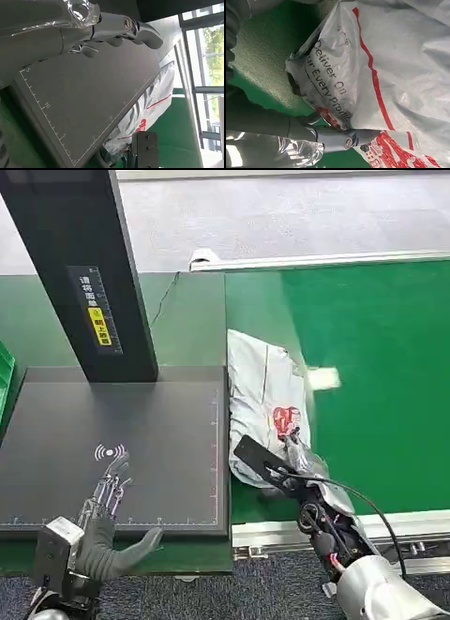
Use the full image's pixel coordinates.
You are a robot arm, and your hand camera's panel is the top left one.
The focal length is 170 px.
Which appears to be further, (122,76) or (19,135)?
(122,76)

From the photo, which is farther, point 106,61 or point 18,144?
point 106,61

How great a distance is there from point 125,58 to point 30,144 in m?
0.23

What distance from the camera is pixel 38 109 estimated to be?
21.6cm

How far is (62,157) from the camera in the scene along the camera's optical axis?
0.787 feet

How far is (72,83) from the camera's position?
0.847ft

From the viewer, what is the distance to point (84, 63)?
0.906 feet

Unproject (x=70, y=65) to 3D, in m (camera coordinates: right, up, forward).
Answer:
(-0.061, 0.028, 0.256)

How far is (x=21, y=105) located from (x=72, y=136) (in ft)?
0.28

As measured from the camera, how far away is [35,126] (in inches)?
8.55

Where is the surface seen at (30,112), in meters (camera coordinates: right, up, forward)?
(-0.100, -0.034, 0.210)

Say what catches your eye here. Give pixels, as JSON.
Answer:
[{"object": "parcel", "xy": [150, 106]}]

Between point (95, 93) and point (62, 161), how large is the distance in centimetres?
11.6

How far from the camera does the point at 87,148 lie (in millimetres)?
276

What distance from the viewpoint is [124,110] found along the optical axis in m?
0.35

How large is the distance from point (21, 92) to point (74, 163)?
13.2 centimetres

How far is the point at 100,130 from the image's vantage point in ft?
0.98

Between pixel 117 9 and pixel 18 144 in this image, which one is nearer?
pixel 18 144
